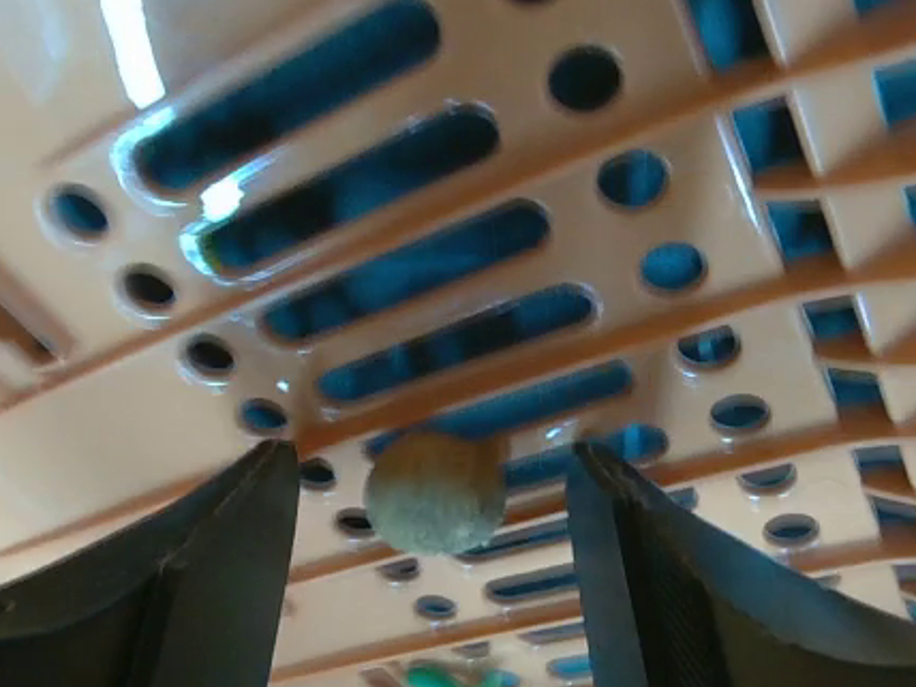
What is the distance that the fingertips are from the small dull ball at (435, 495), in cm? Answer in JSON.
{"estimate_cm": 0.9}
